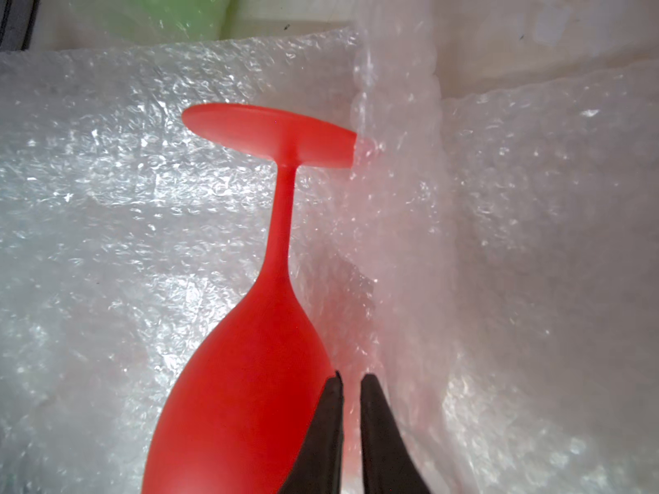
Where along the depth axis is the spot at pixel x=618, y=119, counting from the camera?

10.6 cm

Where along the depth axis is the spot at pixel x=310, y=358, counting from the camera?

10.8 cm

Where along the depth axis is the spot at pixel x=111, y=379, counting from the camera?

21.2 cm

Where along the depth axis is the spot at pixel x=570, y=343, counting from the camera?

11.5 cm

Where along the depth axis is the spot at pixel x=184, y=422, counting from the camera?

9.6 cm

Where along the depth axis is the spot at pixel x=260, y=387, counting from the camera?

9.4 cm

